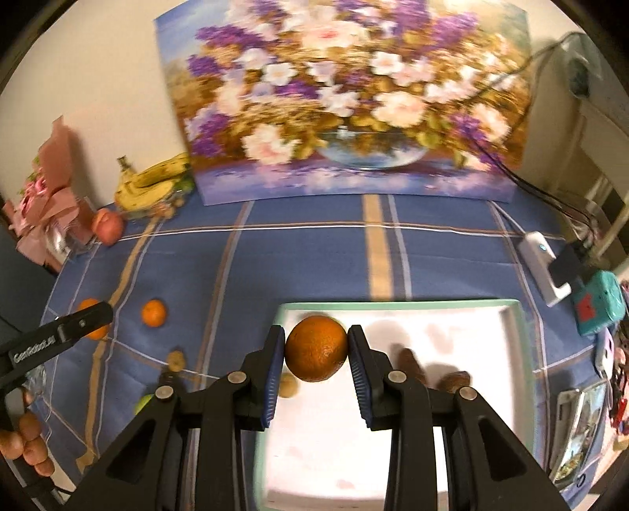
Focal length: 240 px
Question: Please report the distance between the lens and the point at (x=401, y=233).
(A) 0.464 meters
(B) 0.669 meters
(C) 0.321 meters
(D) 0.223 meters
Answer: C

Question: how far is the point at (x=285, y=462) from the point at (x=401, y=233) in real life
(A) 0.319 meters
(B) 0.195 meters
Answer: A

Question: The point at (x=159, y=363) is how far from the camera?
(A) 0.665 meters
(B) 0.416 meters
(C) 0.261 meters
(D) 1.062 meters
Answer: C

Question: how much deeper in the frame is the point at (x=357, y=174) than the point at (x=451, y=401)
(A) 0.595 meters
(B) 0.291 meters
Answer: B

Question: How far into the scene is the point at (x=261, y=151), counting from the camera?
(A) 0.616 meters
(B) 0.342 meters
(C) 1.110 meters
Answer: B

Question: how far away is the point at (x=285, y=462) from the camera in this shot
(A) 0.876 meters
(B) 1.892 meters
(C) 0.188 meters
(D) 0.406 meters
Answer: C

